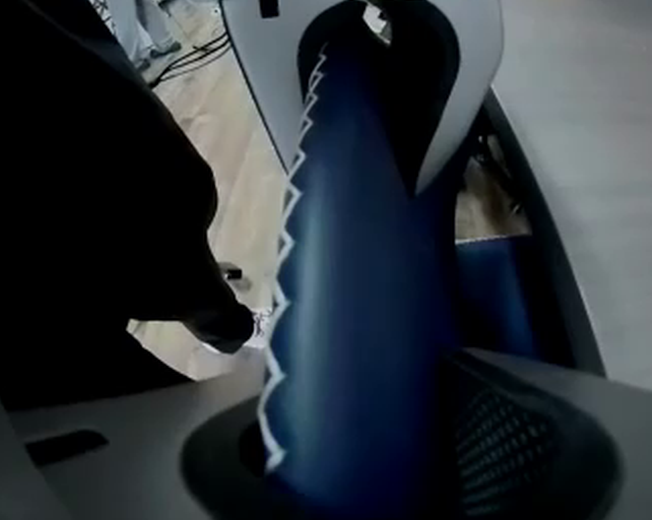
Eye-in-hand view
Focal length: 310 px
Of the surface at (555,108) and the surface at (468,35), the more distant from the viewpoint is the surface at (555,108).
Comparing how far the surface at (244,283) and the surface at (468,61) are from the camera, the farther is the surface at (244,283).
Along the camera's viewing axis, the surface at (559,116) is 133 millimetres out.
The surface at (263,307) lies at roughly 968 millimetres from the camera.
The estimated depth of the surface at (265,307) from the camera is 966 millimetres.
